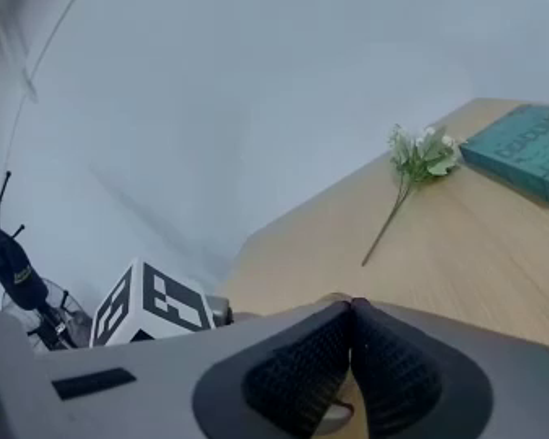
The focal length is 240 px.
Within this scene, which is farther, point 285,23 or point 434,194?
point 285,23

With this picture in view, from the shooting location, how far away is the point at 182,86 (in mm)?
901

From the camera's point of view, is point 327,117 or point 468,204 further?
point 327,117

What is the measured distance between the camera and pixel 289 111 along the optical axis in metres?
0.839

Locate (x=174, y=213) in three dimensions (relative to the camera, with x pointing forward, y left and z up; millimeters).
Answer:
(1192, 470, 19)

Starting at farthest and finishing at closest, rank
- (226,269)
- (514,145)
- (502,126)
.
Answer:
(226,269) > (502,126) > (514,145)

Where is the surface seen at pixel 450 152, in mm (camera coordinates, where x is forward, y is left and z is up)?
(373, -328, 122)

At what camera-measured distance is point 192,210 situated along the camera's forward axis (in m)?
1.155

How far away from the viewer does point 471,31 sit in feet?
1.700

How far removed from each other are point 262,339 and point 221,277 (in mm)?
1283

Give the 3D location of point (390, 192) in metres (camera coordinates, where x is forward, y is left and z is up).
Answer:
(0.532, -0.270, 0.058)

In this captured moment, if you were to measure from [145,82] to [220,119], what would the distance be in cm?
38.4

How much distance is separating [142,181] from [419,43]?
1.305 meters

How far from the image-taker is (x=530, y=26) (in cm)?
41.3

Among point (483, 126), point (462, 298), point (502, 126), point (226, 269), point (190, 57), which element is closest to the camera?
point (462, 298)

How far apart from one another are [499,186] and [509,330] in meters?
0.245

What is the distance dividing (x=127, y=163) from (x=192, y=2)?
29.65 inches

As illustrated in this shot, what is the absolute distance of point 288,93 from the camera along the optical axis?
81.1 cm

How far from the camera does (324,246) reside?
554 mm

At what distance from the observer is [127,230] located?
52.70 inches

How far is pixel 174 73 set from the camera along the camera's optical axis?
88.6 cm

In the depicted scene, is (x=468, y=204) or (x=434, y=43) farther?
(x=434, y=43)

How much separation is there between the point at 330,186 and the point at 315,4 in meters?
0.665
